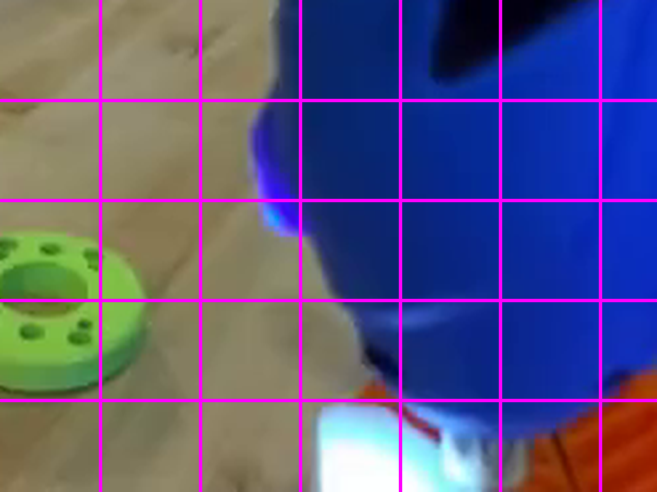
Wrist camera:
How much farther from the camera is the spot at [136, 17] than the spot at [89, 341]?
31.9 centimeters
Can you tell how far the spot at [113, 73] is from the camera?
61.9 centimeters
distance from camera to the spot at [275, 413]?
39.6 centimeters
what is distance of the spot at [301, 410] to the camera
40.1 centimeters
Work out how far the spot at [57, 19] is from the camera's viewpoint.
66.8 centimeters
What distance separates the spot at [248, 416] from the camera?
39.1 centimeters
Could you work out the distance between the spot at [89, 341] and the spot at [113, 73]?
28.3 centimeters
